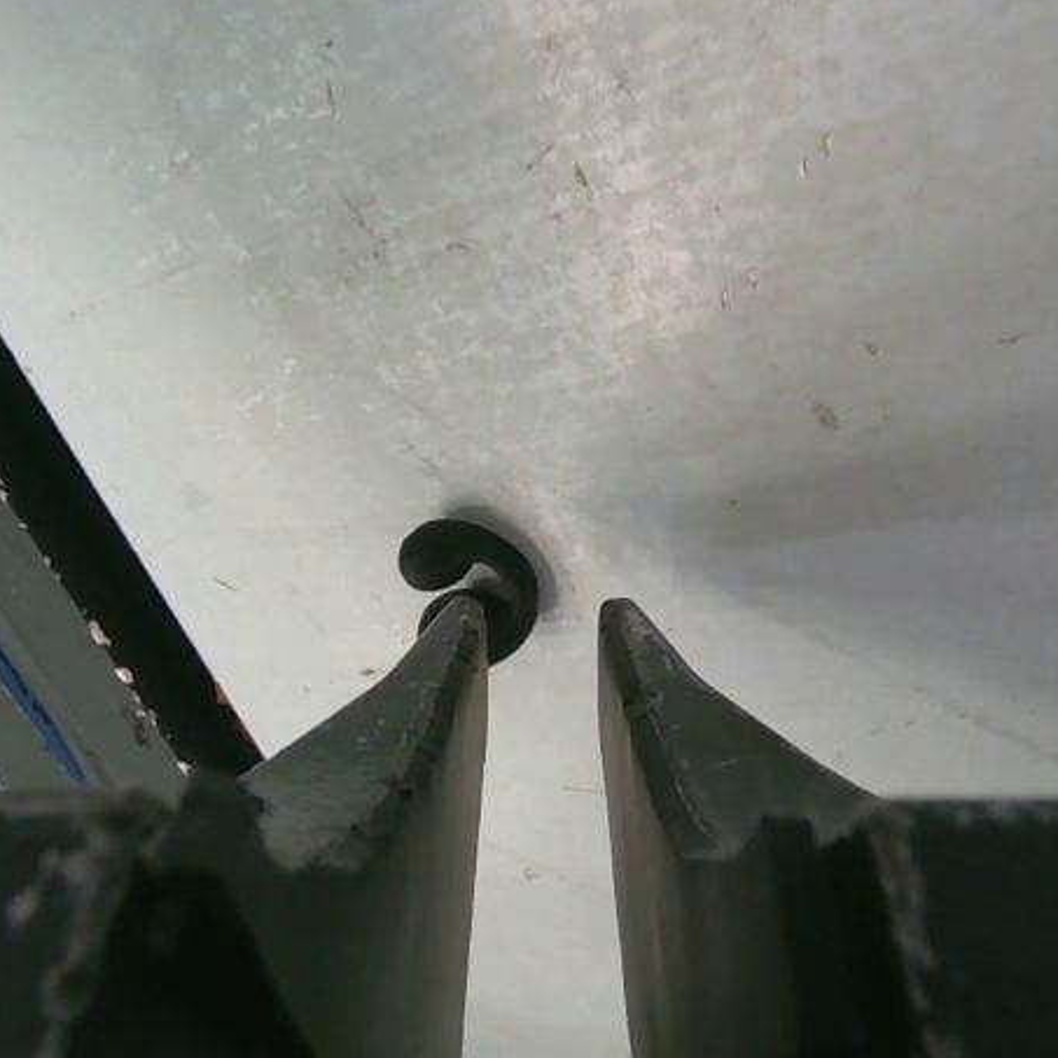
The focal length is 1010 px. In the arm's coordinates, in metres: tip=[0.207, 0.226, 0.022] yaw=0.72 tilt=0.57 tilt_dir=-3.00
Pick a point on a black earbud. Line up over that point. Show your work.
Black earbud: pixel (468, 575)
Where the gripper would land: (592, 554)
Offset right in the picture ≈ -0.021 m
Offset up in the picture ≈ -0.009 m
Picture right, in the arm's axes = (cos(yaw), sin(yaw)) = (cos(0.72), sin(0.72)) = (0.752, 0.659)
Picture up, in the arm's axes = (-sin(yaw), cos(yaw)) = (-0.659, 0.752)
Move = offset right · picture right + offset up · picture up = -0.021 · (0.752, 0.659) + (-0.009) · (-0.659, 0.752) = (-0.010, -0.021) m
New position = tip + move = (0.207, 0.226) + (-0.010, -0.021) = (0.197, 0.205) m
Length of the move = √((-0.010)² + (-0.021)²) = 0.023 m
Already lined up (within 0.02 m)? 0.023 ≥ 0.02, so no
